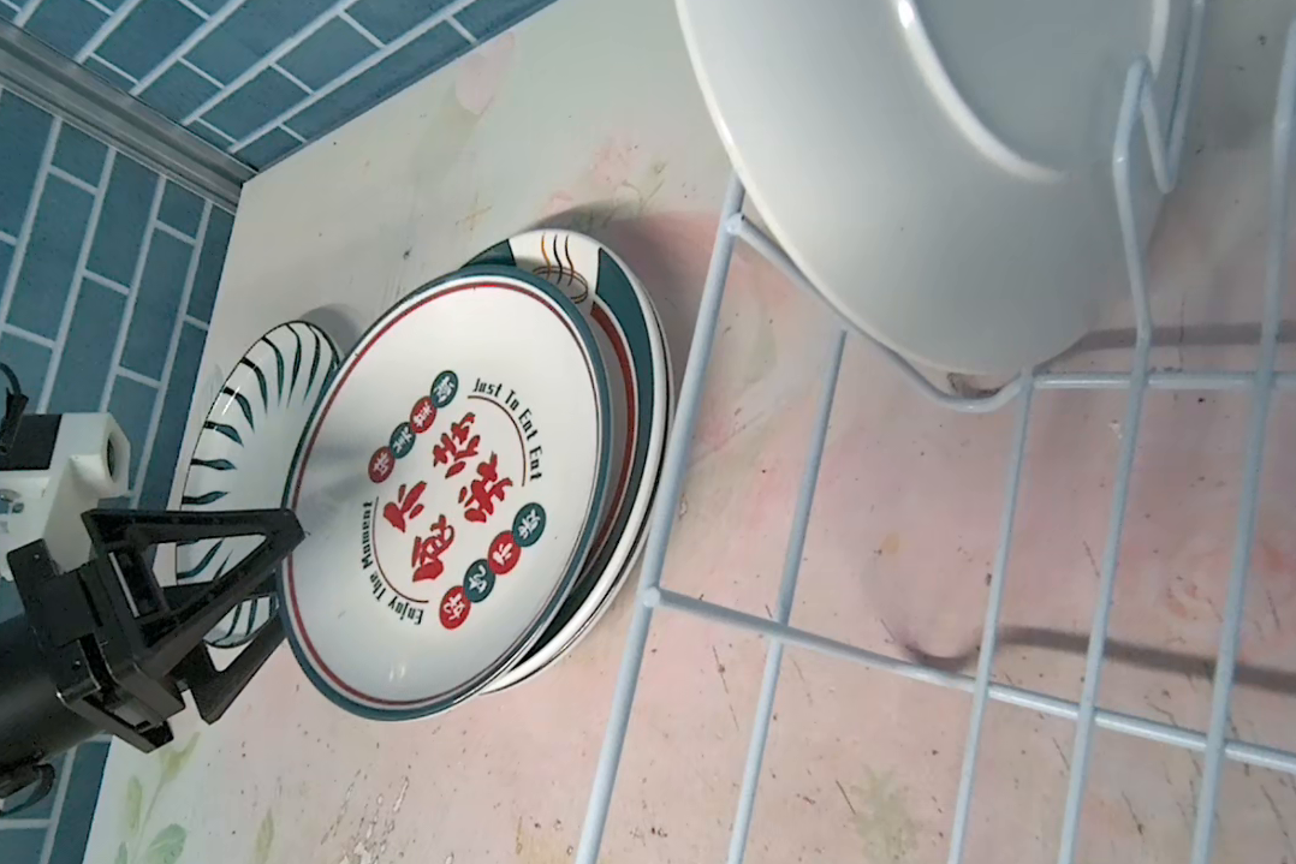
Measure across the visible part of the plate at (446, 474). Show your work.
Physical size ≈ 20.1 cm
Edges: (341, 704), (550, 286)
Size in pixels = √((550 − 341)² + (704 − 286)²) = 467 px
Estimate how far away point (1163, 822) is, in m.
0.21
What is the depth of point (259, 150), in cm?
71.3
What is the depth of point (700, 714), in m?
0.30
